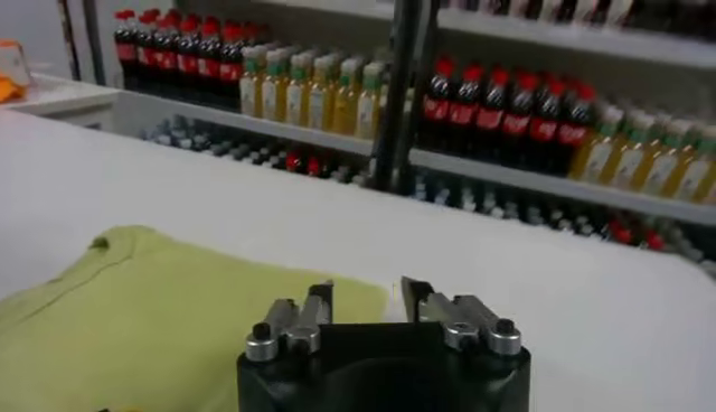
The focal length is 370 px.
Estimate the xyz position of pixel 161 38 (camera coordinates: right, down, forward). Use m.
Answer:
(-0.603, -0.517, 1.108)

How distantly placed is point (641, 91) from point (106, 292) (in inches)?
56.63

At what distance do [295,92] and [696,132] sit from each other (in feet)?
3.374

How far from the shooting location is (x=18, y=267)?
0.323 metres

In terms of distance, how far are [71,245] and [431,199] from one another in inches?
38.06

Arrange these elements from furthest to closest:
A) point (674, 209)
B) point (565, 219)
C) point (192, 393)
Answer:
1. point (565, 219)
2. point (674, 209)
3. point (192, 393)

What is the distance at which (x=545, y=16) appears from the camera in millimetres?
890

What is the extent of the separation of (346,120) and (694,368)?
36.06 inches

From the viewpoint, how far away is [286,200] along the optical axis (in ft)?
1.648

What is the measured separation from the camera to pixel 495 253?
45.6 cm

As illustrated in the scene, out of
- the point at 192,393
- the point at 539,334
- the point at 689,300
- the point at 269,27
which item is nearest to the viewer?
the point at 192,393

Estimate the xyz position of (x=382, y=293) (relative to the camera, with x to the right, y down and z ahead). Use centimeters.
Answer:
(1.9, 8.0, 35.8)

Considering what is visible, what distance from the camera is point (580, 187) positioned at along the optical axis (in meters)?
0.958

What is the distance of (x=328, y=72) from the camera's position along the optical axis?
1056 millimetres

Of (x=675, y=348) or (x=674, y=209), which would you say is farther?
(x=674, y=209)

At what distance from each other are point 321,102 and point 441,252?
75.0cm

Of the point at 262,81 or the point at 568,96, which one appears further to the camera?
the point at 262,81

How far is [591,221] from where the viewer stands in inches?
44.51

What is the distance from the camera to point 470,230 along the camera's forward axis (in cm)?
50.1

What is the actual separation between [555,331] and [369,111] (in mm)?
814

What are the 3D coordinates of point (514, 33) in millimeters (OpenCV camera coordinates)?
(370, -431, 897)

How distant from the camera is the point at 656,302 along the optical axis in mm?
412

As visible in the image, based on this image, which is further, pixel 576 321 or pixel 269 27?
pixel 269 27
